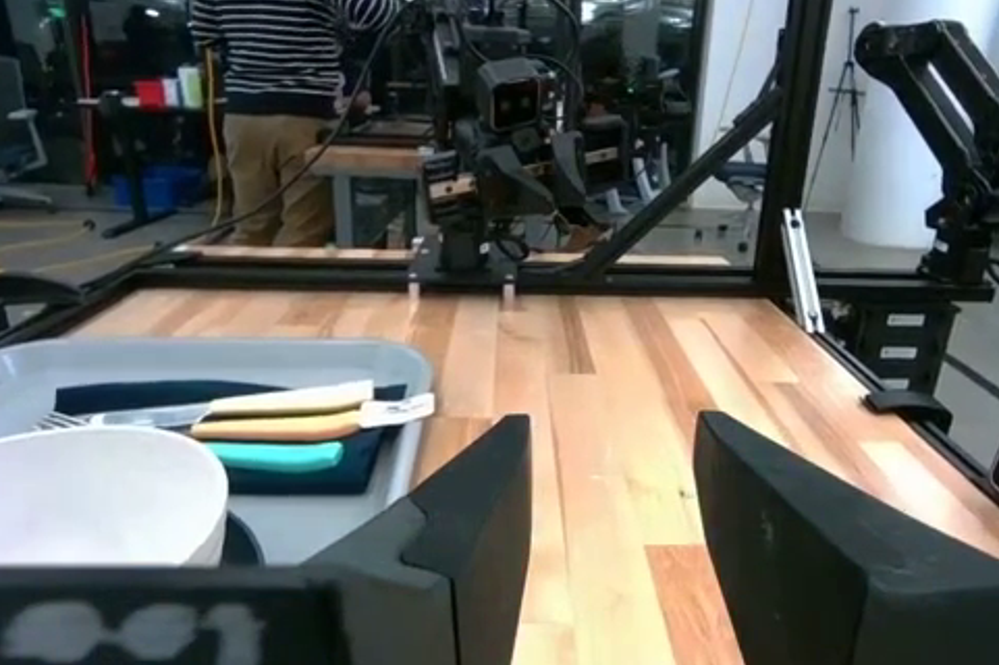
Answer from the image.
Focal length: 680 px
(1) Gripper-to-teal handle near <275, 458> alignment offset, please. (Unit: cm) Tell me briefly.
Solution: 18.0 centimetres left and 15.4 centimetres down should do it.
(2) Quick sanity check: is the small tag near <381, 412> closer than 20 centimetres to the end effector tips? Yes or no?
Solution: No.
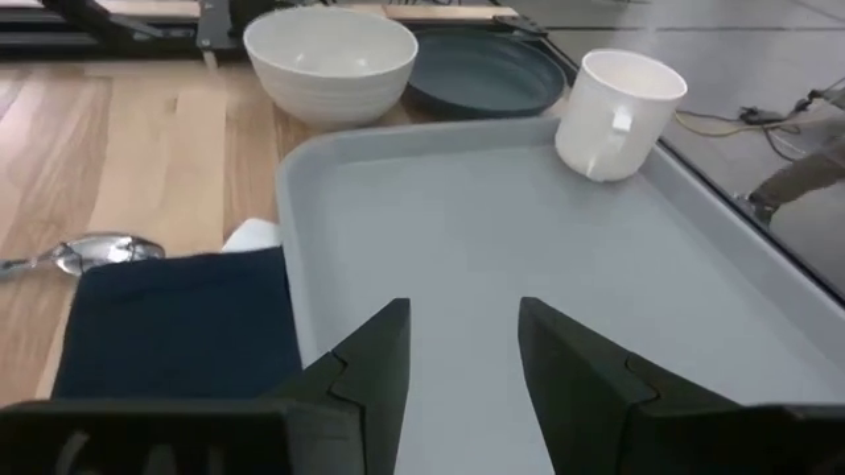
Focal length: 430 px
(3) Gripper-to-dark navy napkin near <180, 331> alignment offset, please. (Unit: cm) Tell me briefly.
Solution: 14.6 centimetres left and 7.4 centimetres down should do it.
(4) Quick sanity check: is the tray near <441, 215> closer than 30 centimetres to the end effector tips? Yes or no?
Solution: Yes.
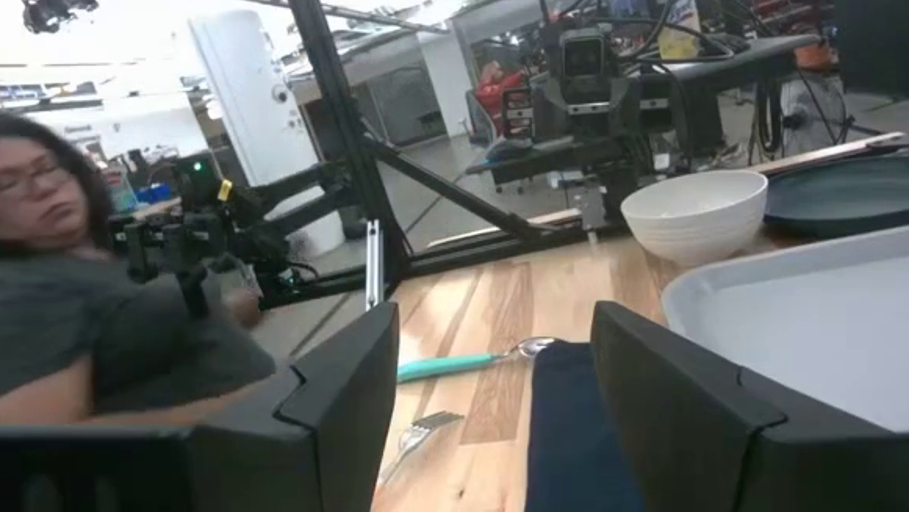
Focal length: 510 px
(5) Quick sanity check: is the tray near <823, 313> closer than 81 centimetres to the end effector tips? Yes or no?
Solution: Yes.
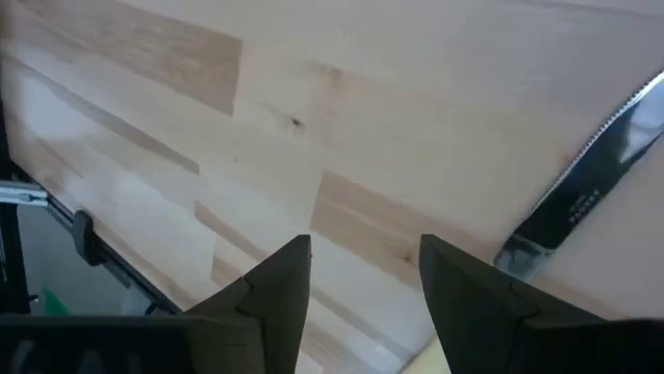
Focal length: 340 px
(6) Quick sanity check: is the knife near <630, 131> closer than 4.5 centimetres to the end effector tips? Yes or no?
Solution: No.
